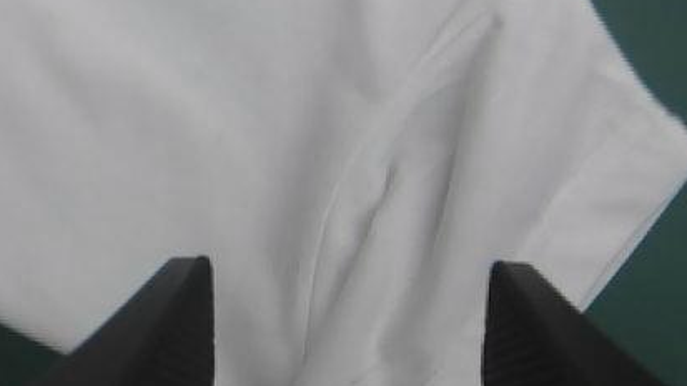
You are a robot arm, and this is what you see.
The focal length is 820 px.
end effector move to the T-shirt at (243, 7) (L/R, U/D, F/B): Left: 3.1cm, up: 1.2cm, forward: 14.1cm
